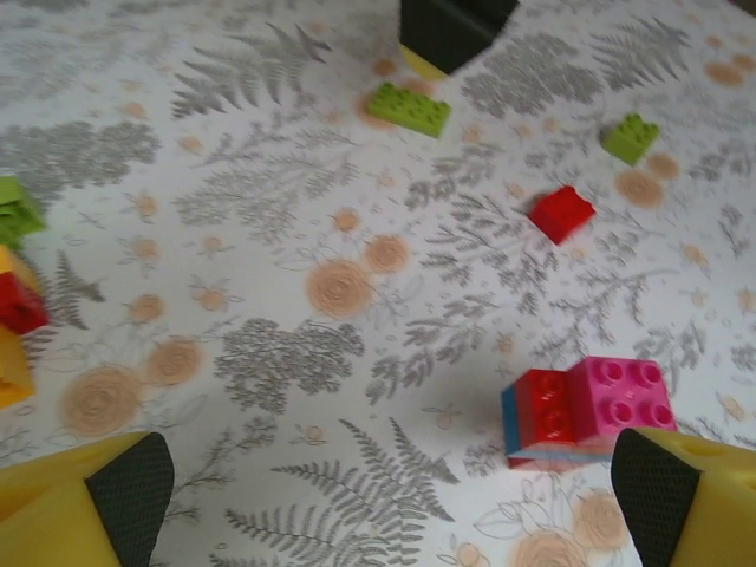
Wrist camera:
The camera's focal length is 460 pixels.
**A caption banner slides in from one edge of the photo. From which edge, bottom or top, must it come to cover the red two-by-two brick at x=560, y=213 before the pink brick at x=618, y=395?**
top

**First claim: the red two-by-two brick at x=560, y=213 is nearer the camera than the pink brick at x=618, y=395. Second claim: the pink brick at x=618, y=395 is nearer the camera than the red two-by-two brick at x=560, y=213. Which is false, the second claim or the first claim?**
the first claim

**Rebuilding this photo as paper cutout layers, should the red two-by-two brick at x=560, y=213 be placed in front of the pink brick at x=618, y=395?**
no

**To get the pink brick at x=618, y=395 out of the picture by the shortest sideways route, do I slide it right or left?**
right

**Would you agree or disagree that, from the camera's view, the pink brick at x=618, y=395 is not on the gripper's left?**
agree

